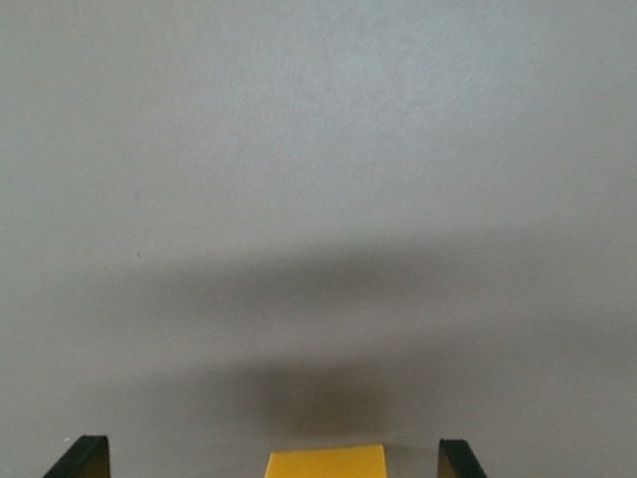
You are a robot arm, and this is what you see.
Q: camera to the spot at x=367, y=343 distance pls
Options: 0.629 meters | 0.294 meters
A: 0.294 meters
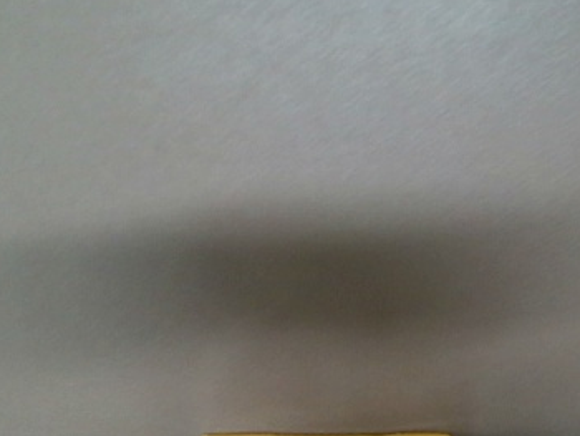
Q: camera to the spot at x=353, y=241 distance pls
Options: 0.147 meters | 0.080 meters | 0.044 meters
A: 0.147 meters
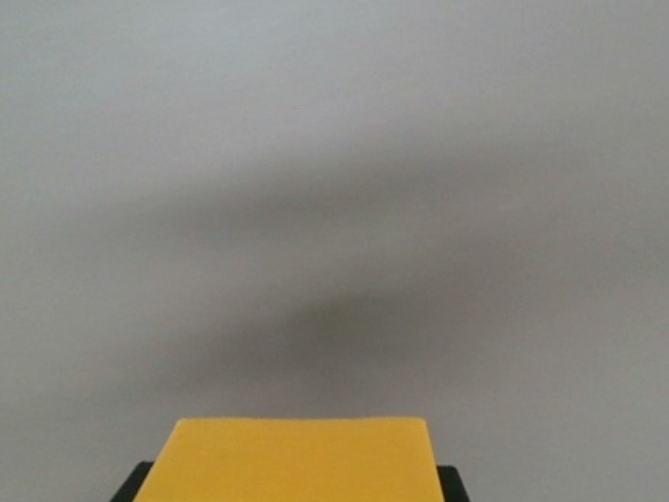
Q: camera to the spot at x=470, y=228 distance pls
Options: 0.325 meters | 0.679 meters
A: 0.325 meters
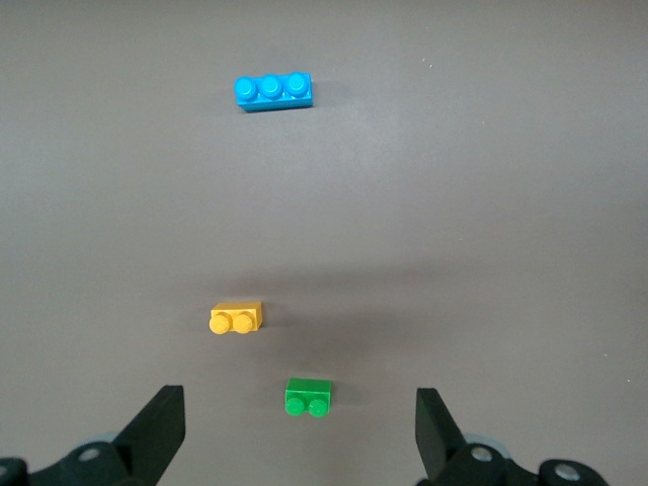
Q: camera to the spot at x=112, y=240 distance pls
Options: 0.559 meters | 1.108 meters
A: 0.559 meters
